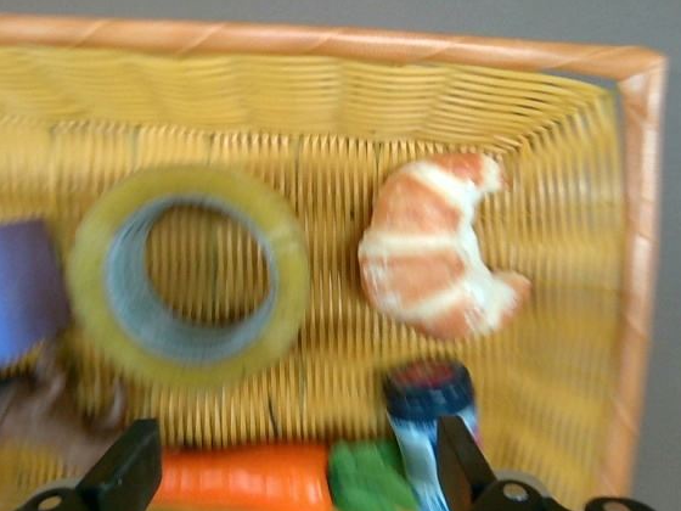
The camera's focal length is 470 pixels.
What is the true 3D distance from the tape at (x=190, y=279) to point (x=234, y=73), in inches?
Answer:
approx. 5 in
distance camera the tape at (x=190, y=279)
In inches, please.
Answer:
approx. 11 in
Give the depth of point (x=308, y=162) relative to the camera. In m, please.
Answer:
approx. 0.26 m
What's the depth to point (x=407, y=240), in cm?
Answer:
approx. 22 cm
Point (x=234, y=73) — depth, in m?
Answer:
approx. 0.20 m
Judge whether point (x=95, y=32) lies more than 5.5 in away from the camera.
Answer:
yes
